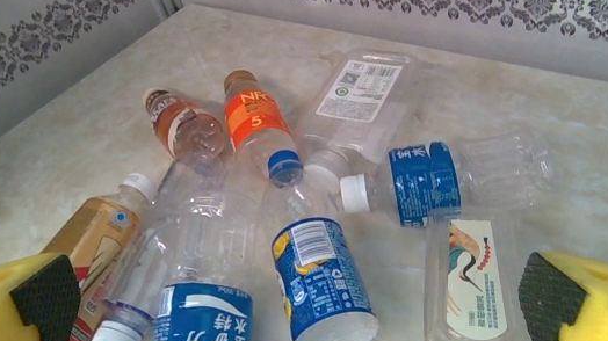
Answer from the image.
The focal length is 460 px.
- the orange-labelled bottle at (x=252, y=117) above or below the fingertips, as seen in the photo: above
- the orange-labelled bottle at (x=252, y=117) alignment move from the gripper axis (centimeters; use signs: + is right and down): -4.3, +13.0
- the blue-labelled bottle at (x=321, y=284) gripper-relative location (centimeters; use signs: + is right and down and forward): +1.5, +16.0, +14.4
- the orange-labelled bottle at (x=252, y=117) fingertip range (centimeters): 34.7
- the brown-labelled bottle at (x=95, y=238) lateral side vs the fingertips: left
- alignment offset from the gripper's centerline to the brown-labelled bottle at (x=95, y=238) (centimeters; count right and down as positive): -16.6, +18.9
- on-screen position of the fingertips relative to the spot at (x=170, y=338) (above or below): above
